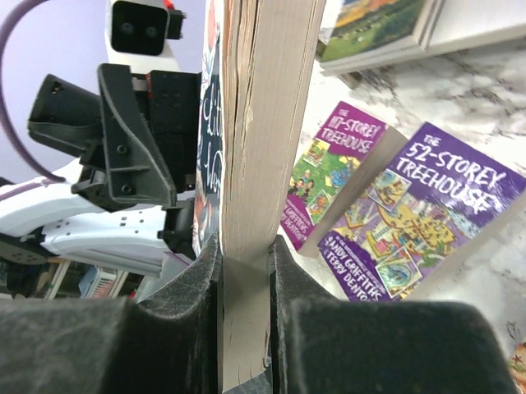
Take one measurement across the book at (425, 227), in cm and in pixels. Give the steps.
Real span: about 12.7 cm
Endpoints: (374, 181), (462, 261)
Span in the image = sqrt((462 - 374)^2 + (261 - 181)^2) = 119 px
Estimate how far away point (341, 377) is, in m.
0.034
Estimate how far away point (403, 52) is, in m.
0.340
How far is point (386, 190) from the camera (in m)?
0.364
